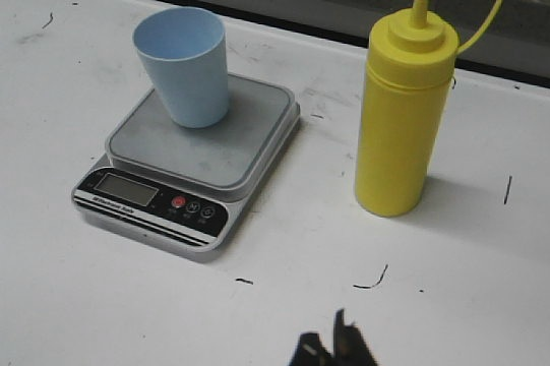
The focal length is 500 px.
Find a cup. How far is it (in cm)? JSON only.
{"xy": [179, 43], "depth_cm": 44.7}
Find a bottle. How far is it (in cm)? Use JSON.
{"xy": [414, 48], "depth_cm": 32.9}
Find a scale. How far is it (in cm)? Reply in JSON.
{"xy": [170, 187], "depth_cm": 44.9}
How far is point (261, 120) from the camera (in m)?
0.479
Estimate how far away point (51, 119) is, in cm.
53.2
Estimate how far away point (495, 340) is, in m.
0.391
